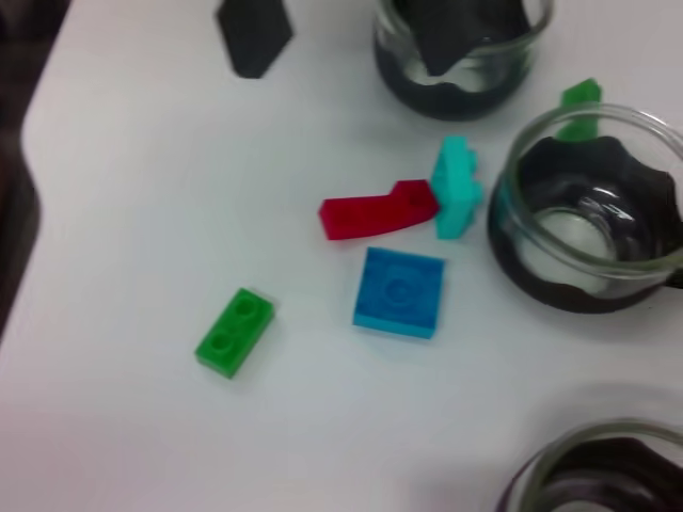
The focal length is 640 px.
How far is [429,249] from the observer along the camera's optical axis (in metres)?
0.279

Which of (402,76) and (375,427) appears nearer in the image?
(375,427)

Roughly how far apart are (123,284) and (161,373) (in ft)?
0.142

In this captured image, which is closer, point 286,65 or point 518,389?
point 518,389

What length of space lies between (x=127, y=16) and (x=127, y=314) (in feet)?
0.566

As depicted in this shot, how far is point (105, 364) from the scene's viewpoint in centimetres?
25.0

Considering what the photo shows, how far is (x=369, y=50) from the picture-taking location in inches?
13.21

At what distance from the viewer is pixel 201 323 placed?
10.21 inches

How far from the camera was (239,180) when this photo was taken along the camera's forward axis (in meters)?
0.294

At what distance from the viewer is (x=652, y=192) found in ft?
0.875

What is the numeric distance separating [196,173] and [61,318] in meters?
0.085

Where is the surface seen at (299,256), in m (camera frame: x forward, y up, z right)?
(0.276, 0.001, -0.021)

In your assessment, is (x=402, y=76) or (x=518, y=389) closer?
(x=518, y=389)

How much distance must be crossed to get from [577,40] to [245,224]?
202mm

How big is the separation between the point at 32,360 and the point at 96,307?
0.098 feet

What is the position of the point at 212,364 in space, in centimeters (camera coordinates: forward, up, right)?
(24.4, -4.0, -5.1)

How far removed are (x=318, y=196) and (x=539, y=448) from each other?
0.139m

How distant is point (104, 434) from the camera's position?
237mm

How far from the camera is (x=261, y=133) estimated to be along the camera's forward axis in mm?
307

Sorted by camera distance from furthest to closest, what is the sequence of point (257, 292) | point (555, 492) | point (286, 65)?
point (286, 65) → point (257, 292) → point (555, 492)

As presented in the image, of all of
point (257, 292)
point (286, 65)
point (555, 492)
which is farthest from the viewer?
point (286, 65)

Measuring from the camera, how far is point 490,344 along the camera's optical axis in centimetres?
25.9

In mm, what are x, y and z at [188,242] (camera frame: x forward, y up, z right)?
(277, 7, -68)
